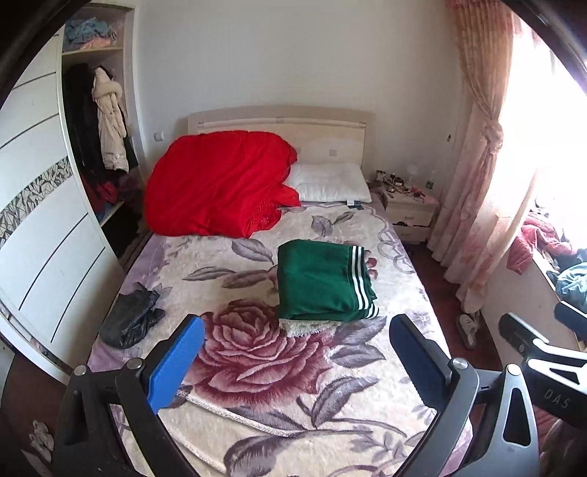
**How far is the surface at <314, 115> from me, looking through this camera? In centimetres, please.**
140.6

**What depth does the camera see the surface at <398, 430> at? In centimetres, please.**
40.9

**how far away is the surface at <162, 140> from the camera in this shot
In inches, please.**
59.8

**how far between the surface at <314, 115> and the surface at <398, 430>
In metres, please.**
1.742

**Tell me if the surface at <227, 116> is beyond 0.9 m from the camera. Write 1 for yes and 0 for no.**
1

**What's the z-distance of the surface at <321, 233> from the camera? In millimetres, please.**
1072

